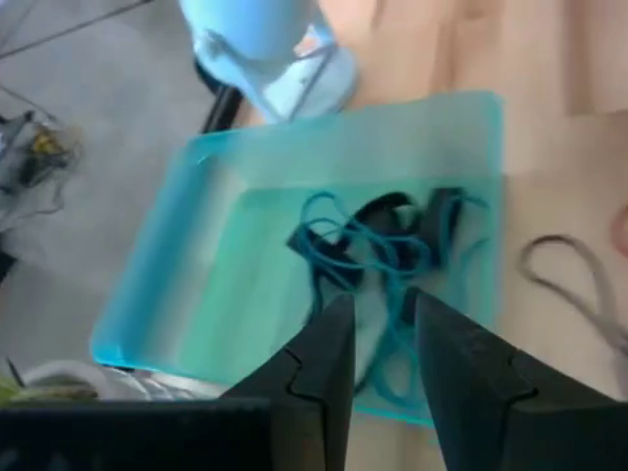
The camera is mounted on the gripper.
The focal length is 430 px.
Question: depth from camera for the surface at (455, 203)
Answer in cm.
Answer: 27.5 centimetres

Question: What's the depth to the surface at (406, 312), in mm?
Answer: 243 millimetres

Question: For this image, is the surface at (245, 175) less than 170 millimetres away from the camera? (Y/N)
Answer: N

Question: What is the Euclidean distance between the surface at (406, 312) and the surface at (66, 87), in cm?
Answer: 361.1 centimetres

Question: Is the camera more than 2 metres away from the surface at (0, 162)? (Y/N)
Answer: Y

